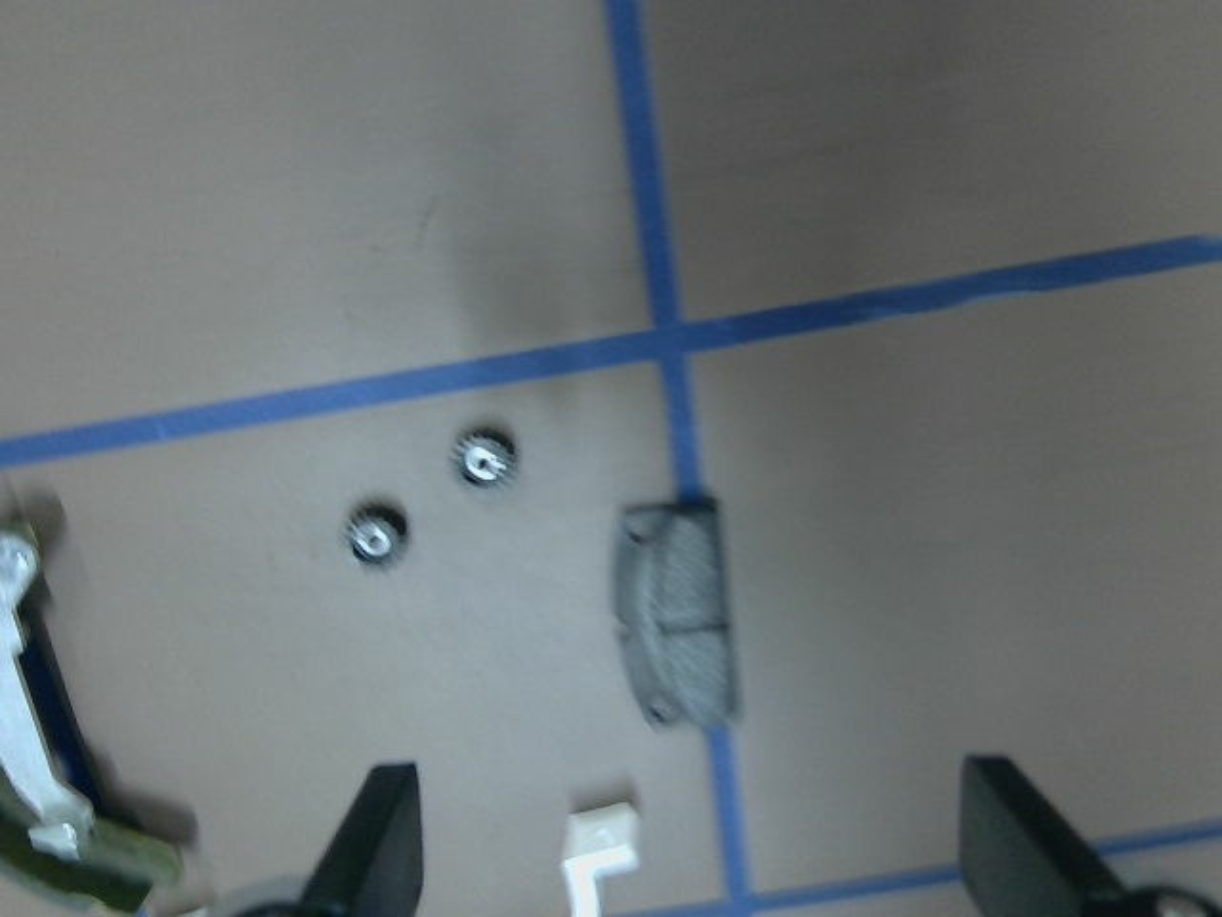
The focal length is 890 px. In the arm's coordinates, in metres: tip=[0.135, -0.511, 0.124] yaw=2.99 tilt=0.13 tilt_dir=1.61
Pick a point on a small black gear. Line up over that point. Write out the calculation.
Small black gear: pixel (485, 457)
Going straight down, the gripper lands at: (643, 524)
Gap right in the image: about -0.053 m
Gap up in the image: about 0.025 m
Image right, in the arm's axes = (cos(yaw), sin(yaw)) = (cos(2.99), sin(2.99)) = (-0.989, 0.151)
Image up, in the arm's axes = (-sin(yaw), cos(yaw)) = (-0.151, -0.989)
Move = gap right * image right + gap up * image up = -0.053 * (-0.989, 0.151) + 0.025 * (-0.151, -0.989) = (0.049, -0.033) m
Target = tip + move = (0.135, -0.511) + (0.049, -0.033) = (0.184, -0.544) m
Length of the move = sqrt(0.049^2 + (-0.033)^2) = 0.059 m
Lined up before moving (within 0.02 m)? 0.059 >= 0.02, so no
